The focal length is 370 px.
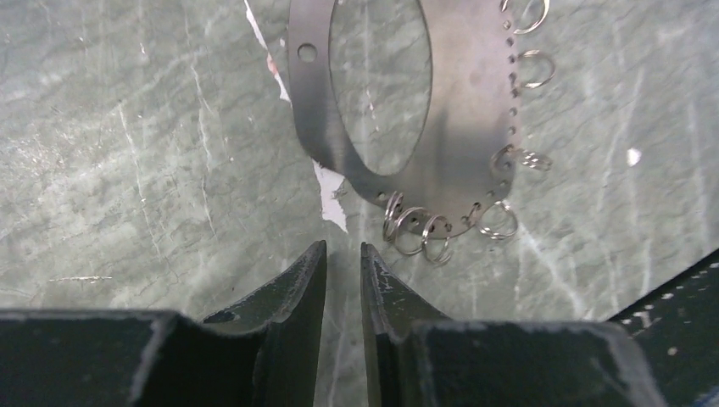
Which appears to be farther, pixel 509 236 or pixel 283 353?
pixel 509 236

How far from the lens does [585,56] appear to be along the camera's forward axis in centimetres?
20.7

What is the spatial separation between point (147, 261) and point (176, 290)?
16 millimetres

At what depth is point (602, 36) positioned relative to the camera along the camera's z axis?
21.1cm

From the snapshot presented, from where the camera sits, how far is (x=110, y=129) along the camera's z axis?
14.8 cm

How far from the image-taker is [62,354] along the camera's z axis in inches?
1.25

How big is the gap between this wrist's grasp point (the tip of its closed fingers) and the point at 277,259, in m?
0.03

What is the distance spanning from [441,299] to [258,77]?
133 mm

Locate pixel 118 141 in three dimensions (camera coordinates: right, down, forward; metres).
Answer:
(-0.099, -0.027, 0.149)

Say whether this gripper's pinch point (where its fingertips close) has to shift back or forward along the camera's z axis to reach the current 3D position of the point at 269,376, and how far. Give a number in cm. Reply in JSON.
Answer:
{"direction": "back", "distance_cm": 9.4}

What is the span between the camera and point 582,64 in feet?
0.68

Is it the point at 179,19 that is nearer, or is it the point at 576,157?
the point at 179,19

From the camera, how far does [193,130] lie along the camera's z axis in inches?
6.13

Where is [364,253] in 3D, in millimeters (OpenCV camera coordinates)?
(2, 16, 128)

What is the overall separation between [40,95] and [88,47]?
0.088 feet

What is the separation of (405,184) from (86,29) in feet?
0.50

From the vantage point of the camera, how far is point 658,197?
21.1 cm

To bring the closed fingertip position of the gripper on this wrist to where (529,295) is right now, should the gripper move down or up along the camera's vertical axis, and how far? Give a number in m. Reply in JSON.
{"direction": "down", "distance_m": 0.028}

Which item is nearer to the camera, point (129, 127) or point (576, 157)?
point (129, 127)

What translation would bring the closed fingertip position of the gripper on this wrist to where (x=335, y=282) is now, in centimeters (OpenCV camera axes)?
(-0.4, 1.7, 1.5)

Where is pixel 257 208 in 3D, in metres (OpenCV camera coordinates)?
(-0.044, 0.001, 0.159)

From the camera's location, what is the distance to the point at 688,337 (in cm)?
20.6

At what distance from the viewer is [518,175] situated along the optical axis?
190 mm

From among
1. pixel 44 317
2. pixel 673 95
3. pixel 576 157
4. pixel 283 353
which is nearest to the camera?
pixel 44 317

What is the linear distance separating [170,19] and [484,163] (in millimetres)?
160

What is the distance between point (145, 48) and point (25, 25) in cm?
4.4

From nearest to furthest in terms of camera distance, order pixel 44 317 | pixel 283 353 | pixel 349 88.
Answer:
pixel 44 317 < pixel 283 353 < pixel 349 88
